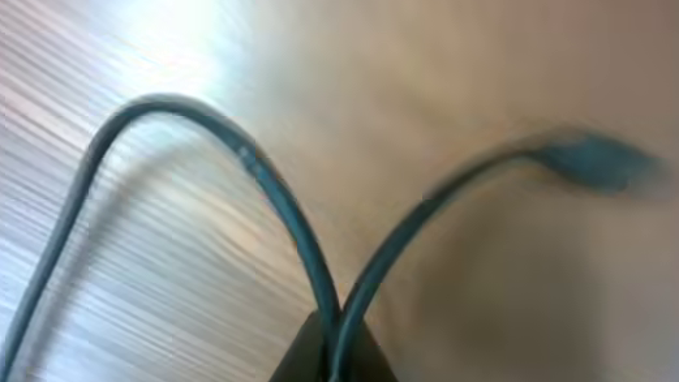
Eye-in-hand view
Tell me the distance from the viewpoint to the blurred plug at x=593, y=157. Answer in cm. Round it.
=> 12
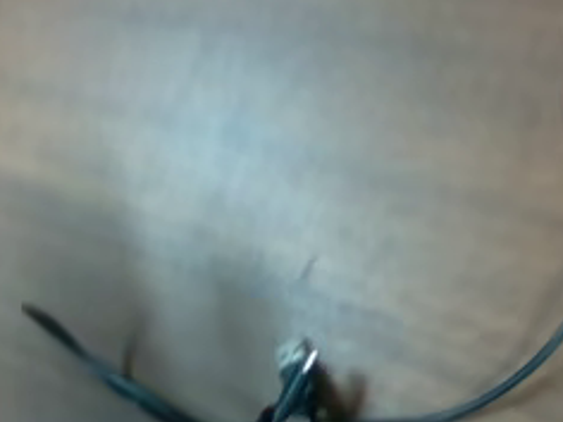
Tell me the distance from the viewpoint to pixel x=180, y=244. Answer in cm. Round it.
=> 37
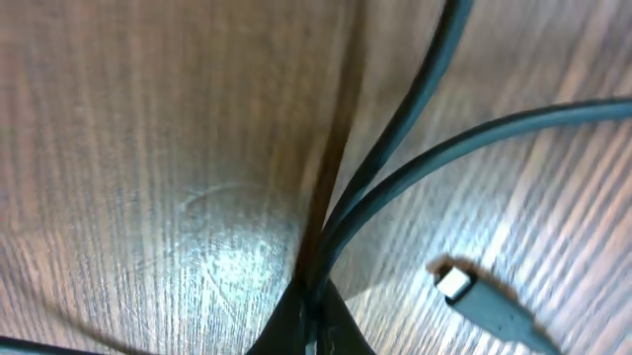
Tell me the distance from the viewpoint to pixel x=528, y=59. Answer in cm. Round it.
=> 7
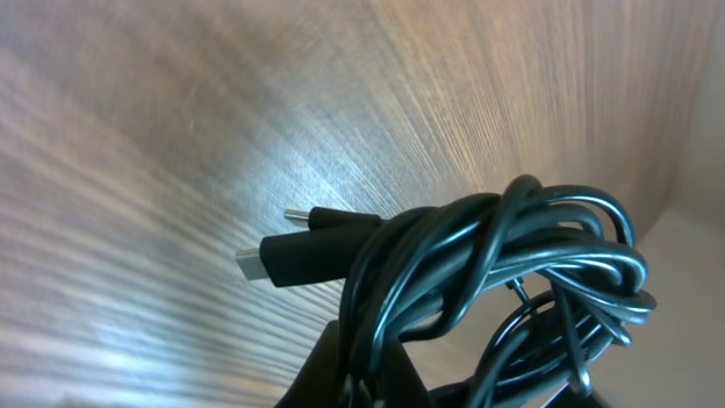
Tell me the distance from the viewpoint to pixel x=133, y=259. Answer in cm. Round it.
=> 18
